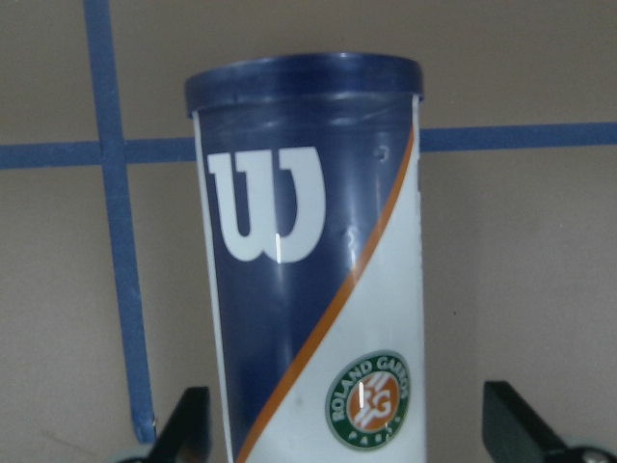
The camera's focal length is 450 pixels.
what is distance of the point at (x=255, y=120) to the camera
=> 11.8 cm from the camera.
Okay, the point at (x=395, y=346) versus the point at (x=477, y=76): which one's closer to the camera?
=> The point at (x=395, y=346) is closer.
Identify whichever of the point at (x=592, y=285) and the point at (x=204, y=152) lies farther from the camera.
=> The point at (x=592, y=285) is farther.
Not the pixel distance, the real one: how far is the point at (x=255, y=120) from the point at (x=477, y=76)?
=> Somewhere around 11.8 cm.
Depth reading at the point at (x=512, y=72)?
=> I'd say 19.1 cm.
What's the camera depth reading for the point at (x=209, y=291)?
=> It's roughly 19.8 cm from the lens.
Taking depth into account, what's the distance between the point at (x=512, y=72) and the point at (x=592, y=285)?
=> The distance is about 10.5 cm.
